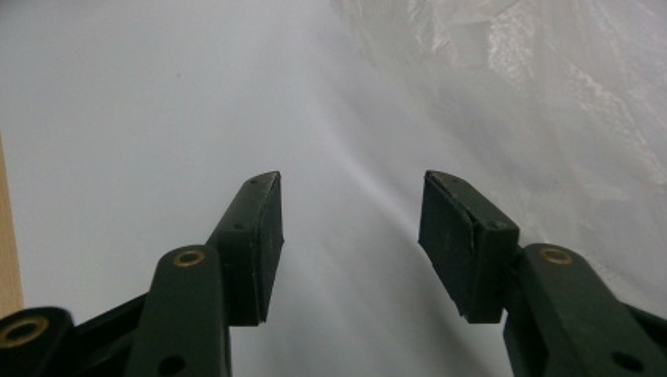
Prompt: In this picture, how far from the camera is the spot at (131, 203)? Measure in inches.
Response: 6.4

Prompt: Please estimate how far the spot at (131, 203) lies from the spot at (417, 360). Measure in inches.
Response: 5.6

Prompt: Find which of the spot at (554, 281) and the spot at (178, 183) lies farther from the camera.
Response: spot at (178, 183)

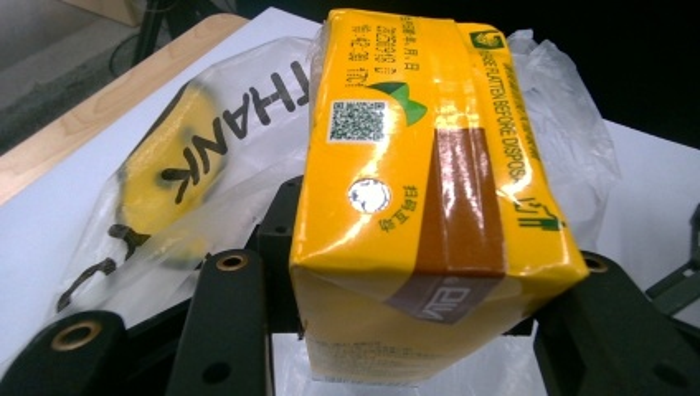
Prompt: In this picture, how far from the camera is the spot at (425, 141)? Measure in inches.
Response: 2.8

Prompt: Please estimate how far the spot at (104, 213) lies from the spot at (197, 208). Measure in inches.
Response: 1.6

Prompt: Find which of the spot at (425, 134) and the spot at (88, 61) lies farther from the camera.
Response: spot at (88, 61)

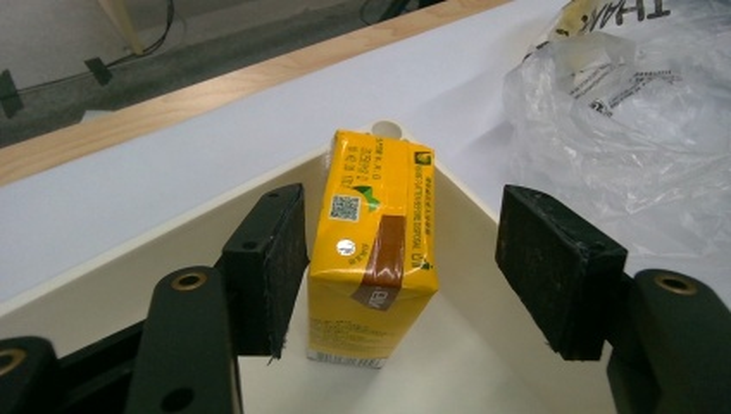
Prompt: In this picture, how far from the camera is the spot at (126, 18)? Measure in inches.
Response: 48.6

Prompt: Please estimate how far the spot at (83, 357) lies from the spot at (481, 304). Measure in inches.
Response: 7.1

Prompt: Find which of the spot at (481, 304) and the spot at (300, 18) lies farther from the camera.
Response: spot at (300, 18)

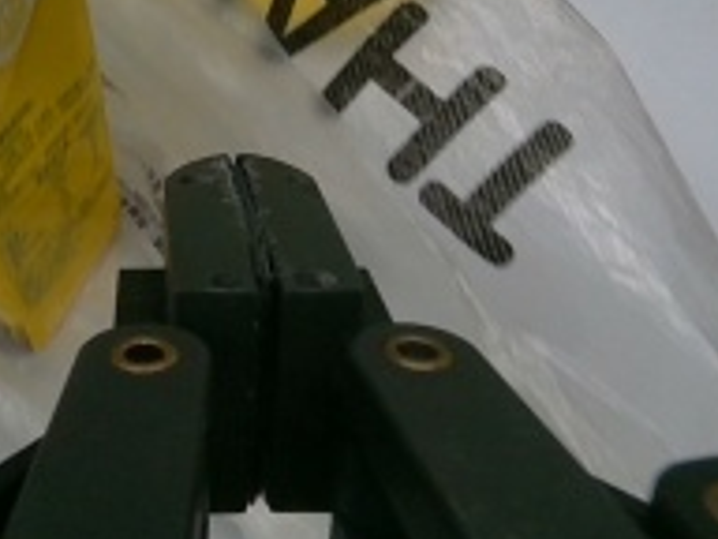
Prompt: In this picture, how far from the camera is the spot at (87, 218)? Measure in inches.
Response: 7.0

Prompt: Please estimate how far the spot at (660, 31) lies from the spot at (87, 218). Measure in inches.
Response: 7.7

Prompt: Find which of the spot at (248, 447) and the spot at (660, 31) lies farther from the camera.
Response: spot at (660, 31)

